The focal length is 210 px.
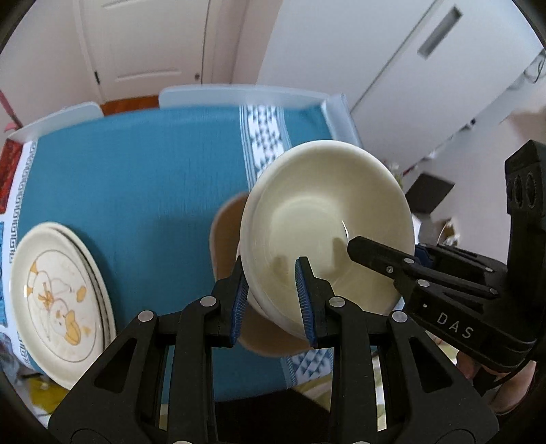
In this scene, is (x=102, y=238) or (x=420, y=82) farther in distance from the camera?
(x=420, y=82)

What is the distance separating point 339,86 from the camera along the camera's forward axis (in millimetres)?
493

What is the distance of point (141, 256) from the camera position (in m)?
0.211

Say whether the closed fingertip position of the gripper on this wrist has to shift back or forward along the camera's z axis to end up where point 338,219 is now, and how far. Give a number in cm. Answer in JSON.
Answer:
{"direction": "forward", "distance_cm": 4.0}

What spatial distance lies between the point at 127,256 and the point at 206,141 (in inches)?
7.55

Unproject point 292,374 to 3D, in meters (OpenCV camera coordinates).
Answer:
(0.024, 0.200, 0.204)

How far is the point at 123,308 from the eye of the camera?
181 mm

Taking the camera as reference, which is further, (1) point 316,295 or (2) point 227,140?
(2) point 227,140

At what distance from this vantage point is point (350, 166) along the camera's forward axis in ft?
0.472

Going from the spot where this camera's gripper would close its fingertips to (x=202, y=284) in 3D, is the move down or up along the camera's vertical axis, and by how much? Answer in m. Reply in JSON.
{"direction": "down", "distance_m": 0.046}

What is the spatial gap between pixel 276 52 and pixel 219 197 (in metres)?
0.364

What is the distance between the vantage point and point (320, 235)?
0.167 metres

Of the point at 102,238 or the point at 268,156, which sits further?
the point at 268,156

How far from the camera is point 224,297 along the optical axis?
8.5cm

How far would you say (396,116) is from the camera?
60.6 centimetres

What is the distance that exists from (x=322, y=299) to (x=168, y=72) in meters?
1.501

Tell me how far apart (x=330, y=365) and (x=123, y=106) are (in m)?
1.723

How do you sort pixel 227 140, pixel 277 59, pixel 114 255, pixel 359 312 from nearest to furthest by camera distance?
pixel 359 312, pixel 114 255, pixel 227 140, pixel 277 59

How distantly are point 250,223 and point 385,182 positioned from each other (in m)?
0.105

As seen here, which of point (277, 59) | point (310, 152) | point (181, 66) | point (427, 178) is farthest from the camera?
point (181, 66)

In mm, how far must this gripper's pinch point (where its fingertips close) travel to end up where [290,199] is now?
56

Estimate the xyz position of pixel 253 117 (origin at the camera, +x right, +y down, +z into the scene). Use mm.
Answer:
(-32, -157, 318)

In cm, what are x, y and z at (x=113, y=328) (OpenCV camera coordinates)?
(-17.3, 12.4, 15.1)

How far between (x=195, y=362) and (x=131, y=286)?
0.691 ft

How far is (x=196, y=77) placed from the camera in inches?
44.01

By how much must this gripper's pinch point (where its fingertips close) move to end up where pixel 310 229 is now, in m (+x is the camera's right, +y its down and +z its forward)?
(0.030, -0.022, 0.036)

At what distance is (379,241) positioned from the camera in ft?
0.504
